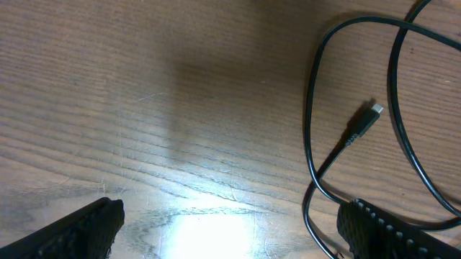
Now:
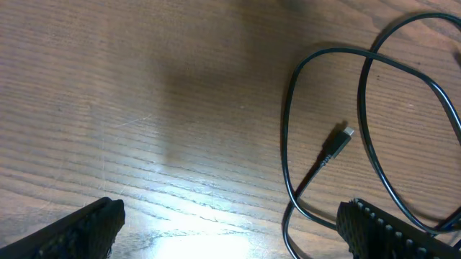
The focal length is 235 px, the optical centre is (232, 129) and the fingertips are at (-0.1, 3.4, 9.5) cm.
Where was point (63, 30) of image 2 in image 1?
[77, 0]
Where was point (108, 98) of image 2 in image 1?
[124, 72]
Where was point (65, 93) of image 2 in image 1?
[81, 66]
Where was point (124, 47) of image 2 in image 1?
[140, 17]
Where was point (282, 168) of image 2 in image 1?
[304, 147]
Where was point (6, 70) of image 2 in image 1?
[22, 42]
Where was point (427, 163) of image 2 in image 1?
out of view
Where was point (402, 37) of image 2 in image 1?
[442, 4]
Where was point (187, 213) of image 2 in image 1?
[205, 191]
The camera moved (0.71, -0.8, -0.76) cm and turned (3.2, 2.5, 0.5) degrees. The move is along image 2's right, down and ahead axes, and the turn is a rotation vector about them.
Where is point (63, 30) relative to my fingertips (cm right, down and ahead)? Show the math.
Match in image 1: (77, 0)
Lens distortion: small
Without the rotation = (77, 0) rotated by (-3.2, -2.5, -0.5) degrees = (66, 14)
Shift in y = 14 − 30 = -16 px
Pixels from centre = 14 − 129 = -115 px
Depth = (focal length × move down − pixels from centre × move ahead) ÷ shift = (235 × (-0.8) − (-115) × (-0.76)) ÷ (-16) = (-188 − 87.4) ÷ (-16) = -275.4 ÷ (-16) = 17.2 cm
Right of the camera ≈ -12.6 cm
Down from the camera ≈ -7.4 cm
From the fingertips = (right, down, depth) − fingertips = (-12.6, -7.4, 17.2) − (-0.1, 3.4, 9.5) = (-12.5, -10.8, 7.7) cm
Is that point where the fingertips would close? no
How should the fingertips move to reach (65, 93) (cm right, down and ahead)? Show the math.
Match in image 1: (81, 66)
Lens distortion: small
Without the rotation = (81, 66) rotated by (-3.2, -2.5, -0.5) degrees = (68, 80)
Shift in y = 80 − 93 = -13 px
Pixels from centre = 80 − 129 = -49 px
Depth = (focal length × move down − pixels from centre × move ahead) ÷ shift = (235 × (-0.8) − (-49) × (-0.76)) ÷ (-13) = (-188 − 37.24) ÷ (-13) = -225.24 ÷ (-13) = 17.3 cm
Right of the camera ≈ -12.4 cm
Down from the camera ≈ -2.8 cm
From the fingertips = (right, down, depth) − fingertips = (-12.4, -2.8, 17.3) − (-0.1, 3.4, 9.5) = (-12.3, -6.2, 7.8) cm
Is that point where the fingertips would close? no
